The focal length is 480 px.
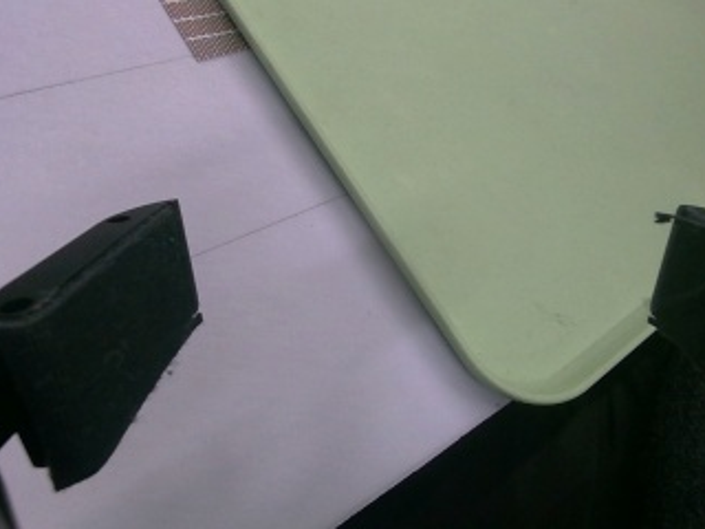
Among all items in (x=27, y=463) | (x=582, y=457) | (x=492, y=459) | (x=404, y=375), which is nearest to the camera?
(x=27, y=463)

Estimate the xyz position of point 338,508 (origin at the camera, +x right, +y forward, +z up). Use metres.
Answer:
(-0.004, 0.154, -0.078)

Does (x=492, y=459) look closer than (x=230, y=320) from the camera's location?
No

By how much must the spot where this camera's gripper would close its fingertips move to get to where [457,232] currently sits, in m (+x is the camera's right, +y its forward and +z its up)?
(0.032, 0.097, 0.009)

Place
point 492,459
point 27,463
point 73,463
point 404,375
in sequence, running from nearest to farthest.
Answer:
point 73,463, point 27,463, point 404,375, point 492,459

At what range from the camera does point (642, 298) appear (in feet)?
0.679

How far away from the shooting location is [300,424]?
0.535ft

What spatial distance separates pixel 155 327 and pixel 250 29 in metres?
0.186

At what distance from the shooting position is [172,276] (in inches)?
3.33

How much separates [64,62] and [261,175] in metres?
0.093

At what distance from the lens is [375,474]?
16.0 centimetres

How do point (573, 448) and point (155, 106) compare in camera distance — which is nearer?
point (155, 106)

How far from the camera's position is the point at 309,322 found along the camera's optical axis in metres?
0.178

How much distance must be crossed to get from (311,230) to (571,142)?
14.7cm

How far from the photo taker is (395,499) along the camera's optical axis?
168 mm

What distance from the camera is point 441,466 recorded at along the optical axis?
0.572ft

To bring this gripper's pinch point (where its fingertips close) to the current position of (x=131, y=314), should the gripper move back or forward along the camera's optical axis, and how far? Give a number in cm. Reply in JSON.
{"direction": "back", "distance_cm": 3.3}

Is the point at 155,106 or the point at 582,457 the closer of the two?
the point at 155,106

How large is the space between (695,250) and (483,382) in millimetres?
111

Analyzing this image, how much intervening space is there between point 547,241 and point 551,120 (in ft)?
0.247

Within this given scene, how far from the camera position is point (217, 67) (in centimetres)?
22.1

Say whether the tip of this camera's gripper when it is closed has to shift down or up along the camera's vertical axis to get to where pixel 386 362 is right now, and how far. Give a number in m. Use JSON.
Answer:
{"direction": "down", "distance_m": 0.041}

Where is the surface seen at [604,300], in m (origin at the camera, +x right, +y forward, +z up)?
(0.112, 0.203, -0.016)

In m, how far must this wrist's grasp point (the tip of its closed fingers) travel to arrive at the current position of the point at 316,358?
0.081

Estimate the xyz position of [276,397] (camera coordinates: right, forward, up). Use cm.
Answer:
(-2.5, 16.5, -4.5)

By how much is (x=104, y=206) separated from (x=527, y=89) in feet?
0.688

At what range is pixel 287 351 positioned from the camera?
0.173m
